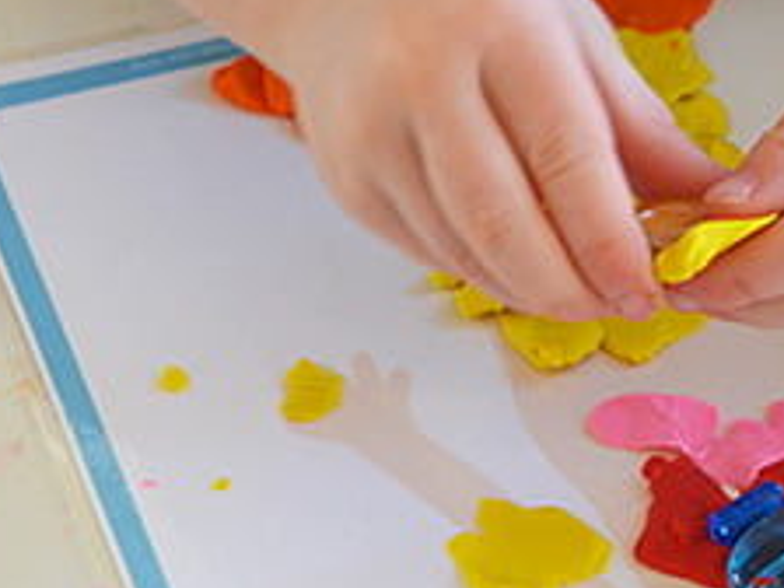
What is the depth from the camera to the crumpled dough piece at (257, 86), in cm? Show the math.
Edge pixels: (209, 81), (292, 100)
Physical span across the view ≈ 2.1 cm
Span in pixels = √((292 − 209)² + (100 − 81)²) = 85 px
Focal length ≈ 2920 px
Distance from the camera = focal length × physical span / span in pixels = 2920 × 2.1 / 85 = 72.1 cm
